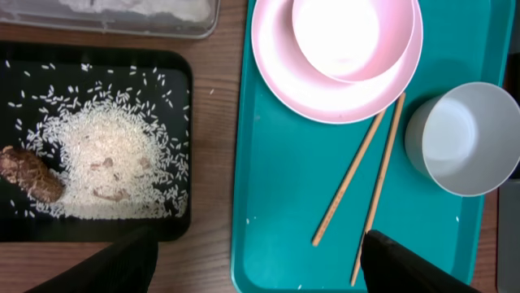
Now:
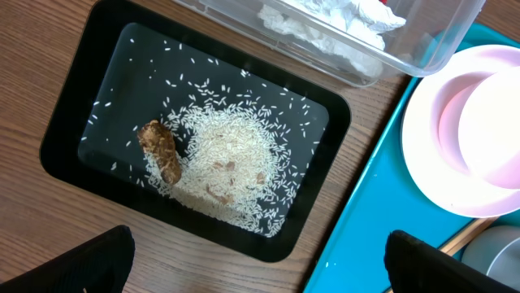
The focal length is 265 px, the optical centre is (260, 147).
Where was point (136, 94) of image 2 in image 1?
out of view
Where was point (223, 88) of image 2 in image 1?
[71, 89]
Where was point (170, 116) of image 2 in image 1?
[29, 137]
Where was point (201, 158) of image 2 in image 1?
[77, 166]
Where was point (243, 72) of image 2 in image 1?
[83, 66]
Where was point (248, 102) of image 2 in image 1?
[102, 94]
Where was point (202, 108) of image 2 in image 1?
[59, 117]
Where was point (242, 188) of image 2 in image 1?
[131, 179]
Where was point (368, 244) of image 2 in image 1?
[280, 186]
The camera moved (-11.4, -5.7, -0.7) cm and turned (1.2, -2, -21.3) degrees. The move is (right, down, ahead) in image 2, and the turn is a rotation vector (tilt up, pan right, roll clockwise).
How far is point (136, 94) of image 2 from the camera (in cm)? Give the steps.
Same point in image 1: out of view, so can't triangulate
Depth by eye: about 28.8 cm
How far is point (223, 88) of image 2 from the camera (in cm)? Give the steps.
Same point in image 1: (71, 89)
Lens distortion: small
With the camera's turn undone = (71, 89) rotated by (-1.2, 2, 21.3) degrees = (117, 35)
Shift in x = 117 - 223 = -106 px
Pixels from centre = 117 - 260 = -143 px
Depth = (focal length * move right - pixels from centre * move ahead) / shift = (265 * (-11.4) - (-143) * (-0.7)) / (-106) = (-3021 - 100.1) / (-106) = -3121.1 / (-106) = 29.4 cm
